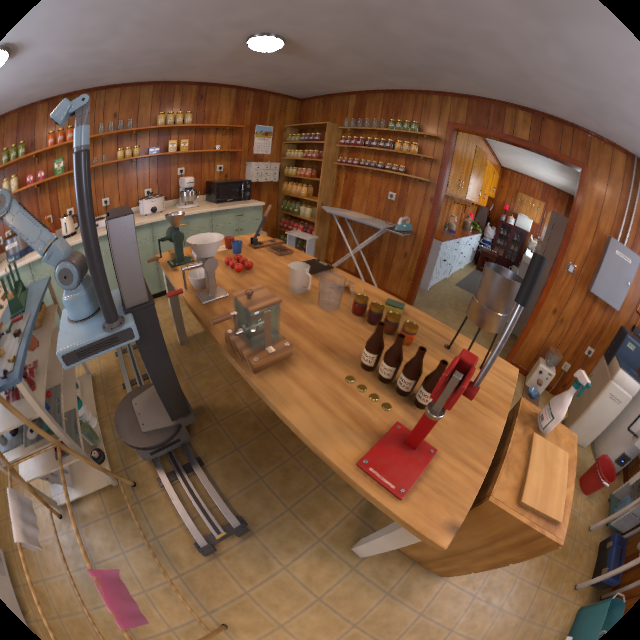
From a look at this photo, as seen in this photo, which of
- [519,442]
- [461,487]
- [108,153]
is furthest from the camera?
[108,153]

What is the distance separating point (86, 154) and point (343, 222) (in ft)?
10.103

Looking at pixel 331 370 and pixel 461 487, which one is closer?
pixel 461 487

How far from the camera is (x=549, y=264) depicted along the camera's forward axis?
204.9 centimetres

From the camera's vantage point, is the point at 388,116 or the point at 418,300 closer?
the point at 388,116

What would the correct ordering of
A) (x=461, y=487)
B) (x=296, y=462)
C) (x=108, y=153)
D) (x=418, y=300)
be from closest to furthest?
(x=461, y=487) → (x=296, y=462) → (x=108, y=153) → (x=418, y=300)

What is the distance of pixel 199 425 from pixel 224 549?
76.7 centimetres

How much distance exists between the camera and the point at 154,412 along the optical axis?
109.4 cm

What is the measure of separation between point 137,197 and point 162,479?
2797mm

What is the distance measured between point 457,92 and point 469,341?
7.852ft

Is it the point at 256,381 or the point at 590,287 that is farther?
the point at 590,287

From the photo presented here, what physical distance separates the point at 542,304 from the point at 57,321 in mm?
4666

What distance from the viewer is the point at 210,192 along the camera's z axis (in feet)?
8.355

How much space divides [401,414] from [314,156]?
3187 millimetres

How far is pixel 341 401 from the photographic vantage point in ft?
2.388

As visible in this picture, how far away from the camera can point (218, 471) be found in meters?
1.145

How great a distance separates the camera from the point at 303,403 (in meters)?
0.707

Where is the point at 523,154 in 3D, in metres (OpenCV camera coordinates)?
(3.197, -2.600, 2.500)

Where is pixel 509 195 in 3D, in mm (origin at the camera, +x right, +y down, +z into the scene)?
(4342, -2853, 4238)

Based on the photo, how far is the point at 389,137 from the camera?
2.256 metres

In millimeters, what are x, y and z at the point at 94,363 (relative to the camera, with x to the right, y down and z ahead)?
(-1900, 366, 1542)

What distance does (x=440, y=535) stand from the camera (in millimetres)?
394

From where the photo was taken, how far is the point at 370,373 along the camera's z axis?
83.8cm
